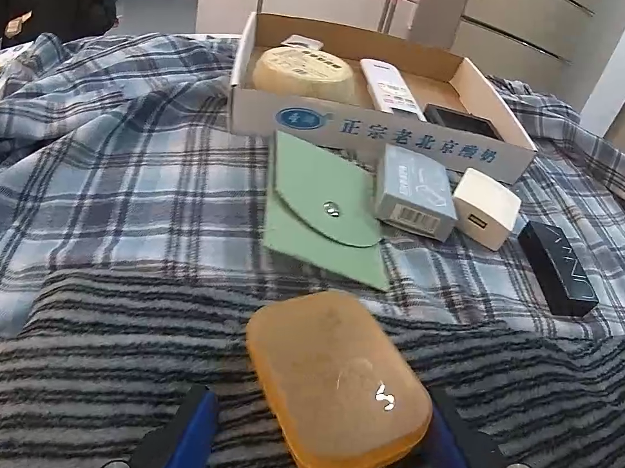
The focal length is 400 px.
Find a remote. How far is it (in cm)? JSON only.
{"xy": [388, 91], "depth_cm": 31.5}
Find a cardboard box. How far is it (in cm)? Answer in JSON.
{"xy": [445, 79], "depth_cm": 39.4}
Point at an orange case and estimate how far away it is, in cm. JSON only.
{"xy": [352, 407], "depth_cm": 10.3}
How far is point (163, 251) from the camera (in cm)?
18.6
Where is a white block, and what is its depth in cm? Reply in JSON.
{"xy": [488, 210], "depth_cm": 23.1}
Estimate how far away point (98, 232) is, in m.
0.187
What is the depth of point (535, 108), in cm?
37.6
